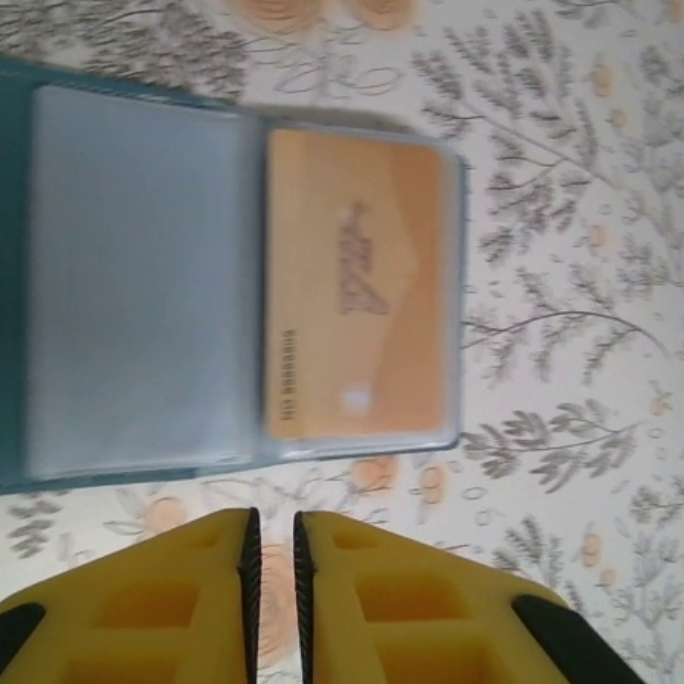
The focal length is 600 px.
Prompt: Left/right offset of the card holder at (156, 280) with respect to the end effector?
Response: Left 3.1 cm.

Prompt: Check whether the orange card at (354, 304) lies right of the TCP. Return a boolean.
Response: True

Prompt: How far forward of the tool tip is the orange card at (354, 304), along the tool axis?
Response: 8.7 cm.

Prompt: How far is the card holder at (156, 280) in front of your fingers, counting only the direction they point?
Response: 7.2 cm.

